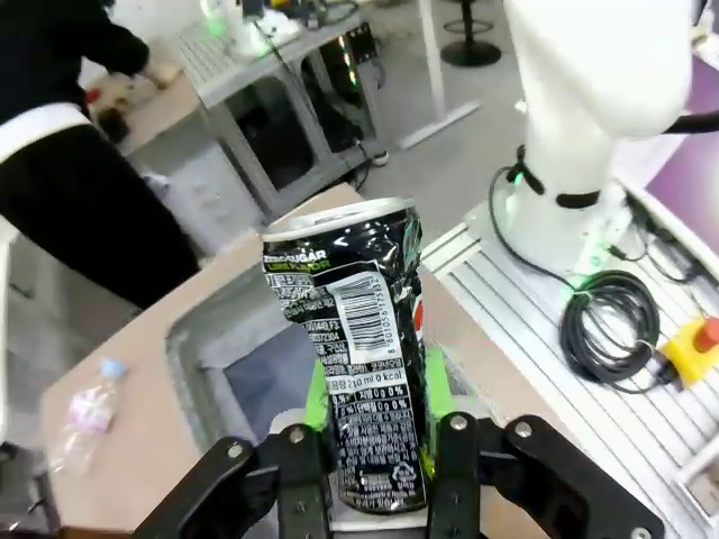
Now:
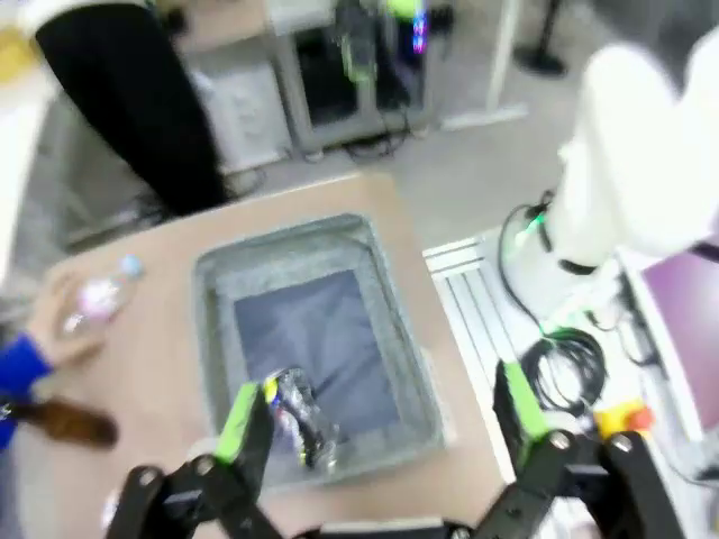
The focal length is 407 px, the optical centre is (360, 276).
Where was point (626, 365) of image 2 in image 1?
[671, 288]
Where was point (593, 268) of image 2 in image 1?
[596, 195]
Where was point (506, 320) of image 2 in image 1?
[528, 291]
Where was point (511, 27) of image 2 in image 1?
[428, 23]
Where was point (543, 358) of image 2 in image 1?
[584, 315]
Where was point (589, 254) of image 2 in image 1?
[584, 177]
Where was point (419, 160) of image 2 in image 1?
[391, 186]
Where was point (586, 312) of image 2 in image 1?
[609, 249]
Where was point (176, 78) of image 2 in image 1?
[122, 178]
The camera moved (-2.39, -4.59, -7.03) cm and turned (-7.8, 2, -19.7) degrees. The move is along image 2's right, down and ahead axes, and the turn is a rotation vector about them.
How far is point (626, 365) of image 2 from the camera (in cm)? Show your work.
In image 1: (671, 288)
Lens distortion: too large to triangulate
Depth ≈ 57.9 cm
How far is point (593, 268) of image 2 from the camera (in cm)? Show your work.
In image 1: (596, 195)
Lens distortion: too large to triangulate
Depth ≈ 48.9 cm
